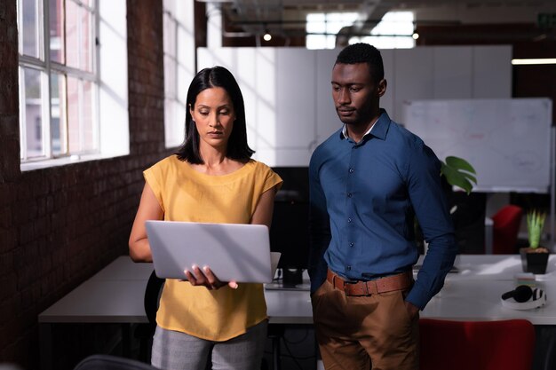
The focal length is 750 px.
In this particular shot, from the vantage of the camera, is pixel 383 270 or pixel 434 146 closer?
pixel 383 270

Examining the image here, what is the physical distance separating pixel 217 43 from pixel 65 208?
22.1ft

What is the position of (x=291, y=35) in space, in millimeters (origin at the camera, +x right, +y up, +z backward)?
(226, 2450, -12250)

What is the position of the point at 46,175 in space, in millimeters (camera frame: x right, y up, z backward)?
(-1020, 43, -3287)

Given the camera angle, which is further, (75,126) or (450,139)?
(450,139)

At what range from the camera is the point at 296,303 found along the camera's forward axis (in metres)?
3.14

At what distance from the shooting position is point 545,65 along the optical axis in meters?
14.2

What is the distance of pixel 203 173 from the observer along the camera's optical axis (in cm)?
208

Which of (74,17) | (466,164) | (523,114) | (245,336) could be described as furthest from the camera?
(523,114)

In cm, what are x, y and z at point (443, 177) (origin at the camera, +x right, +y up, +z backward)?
(80, 3, -362)

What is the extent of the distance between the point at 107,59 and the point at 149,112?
101cm

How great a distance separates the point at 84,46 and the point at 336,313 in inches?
125

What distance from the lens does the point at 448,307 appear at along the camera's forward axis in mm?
3027

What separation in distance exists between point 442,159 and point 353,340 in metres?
6.88

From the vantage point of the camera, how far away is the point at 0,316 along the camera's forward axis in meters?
2.79

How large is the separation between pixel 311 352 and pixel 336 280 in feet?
9.00

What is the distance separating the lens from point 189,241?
1931mm

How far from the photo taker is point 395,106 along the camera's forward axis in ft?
30.5

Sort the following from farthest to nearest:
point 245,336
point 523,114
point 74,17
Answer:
point 523,114 → point 74,17 → point 245,336

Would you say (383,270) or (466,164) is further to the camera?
(466,164)

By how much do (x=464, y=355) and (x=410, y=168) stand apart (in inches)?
23.5

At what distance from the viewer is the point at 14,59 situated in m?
2.95

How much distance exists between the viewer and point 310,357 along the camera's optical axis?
4684 millimetres
